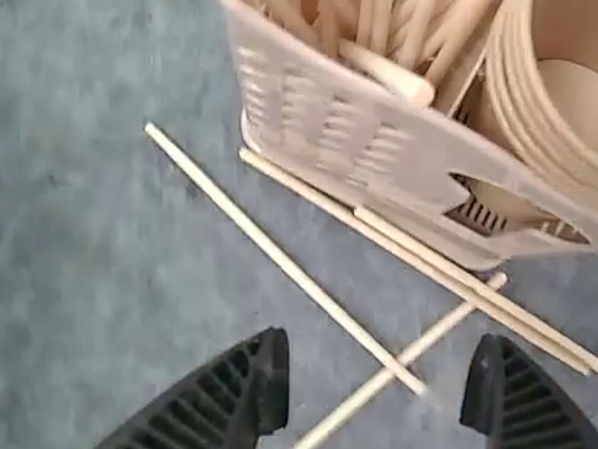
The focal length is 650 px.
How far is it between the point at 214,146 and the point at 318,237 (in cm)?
6.5

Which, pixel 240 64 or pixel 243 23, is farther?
pixel 240 64

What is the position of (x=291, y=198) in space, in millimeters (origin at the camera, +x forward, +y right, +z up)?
(312, -4, 12)

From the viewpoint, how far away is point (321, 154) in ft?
0.83

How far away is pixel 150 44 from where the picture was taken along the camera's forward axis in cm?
31.9

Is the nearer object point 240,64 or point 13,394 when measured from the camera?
point 240,64

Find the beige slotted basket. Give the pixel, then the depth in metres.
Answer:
[343, 128], 0.205 metres

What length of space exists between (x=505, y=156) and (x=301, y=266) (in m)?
0.16

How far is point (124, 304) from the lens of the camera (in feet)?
0.99

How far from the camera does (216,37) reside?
0.32 meters

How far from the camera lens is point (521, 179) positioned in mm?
159

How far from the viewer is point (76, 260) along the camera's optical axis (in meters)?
0.30

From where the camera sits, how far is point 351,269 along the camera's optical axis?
309mm

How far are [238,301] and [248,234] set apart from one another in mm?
31

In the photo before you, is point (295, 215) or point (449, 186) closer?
point (449, 186)

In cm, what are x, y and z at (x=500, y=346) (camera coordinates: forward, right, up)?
(12.0, 3.8, -2.3)

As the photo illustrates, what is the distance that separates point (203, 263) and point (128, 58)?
0.337 feet

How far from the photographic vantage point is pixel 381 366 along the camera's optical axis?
30.3 cm
